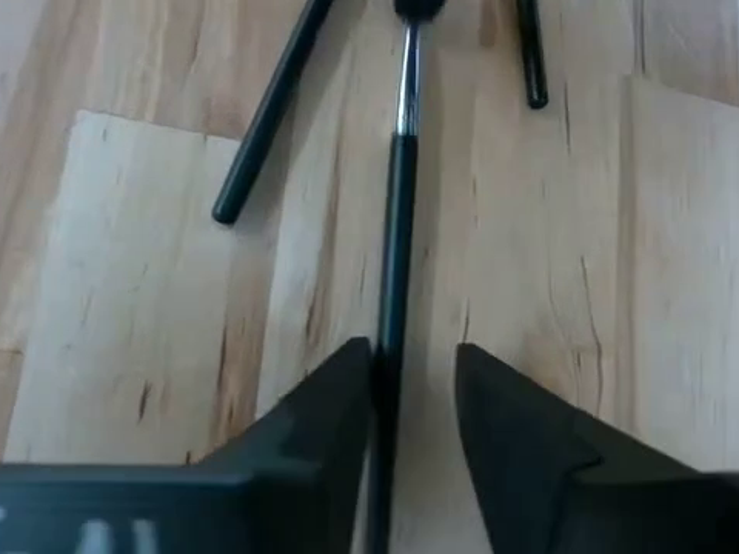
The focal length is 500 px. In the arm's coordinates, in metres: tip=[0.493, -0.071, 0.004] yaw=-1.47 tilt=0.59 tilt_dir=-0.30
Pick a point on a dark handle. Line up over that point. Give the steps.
Dark handle: at (256, 145)
Going straight down, the gripper lands at: (420, 368)
Offset right in the image ≈ -0.037 m
Offset up in the image ≈ 0.041 m
Image right, in the arm's axes = (cos(yaw), sin(yaw)) = (cos(-1.47), sin(-1.47)) = (0.101, -0.995)
Image up, in the arm's axes = (-sin(yaw), cos(yaw)) = (0.995, 0.101)
Move = offset right × image right + offset up × image up = -0.037 × (0.101, -0.995) + 0.041 × (0.995, 0.101) = (0.037, 0.041) m
Target = tip + move = (0.493, -0.071) + (0.037, 0.041) = (0.530, -0.030) m
Distance to move = √(0.037² + 0.041²) = 0.055 m
Lined up already (within 0.02 m)? 0.055 ≥ 0.02, so no
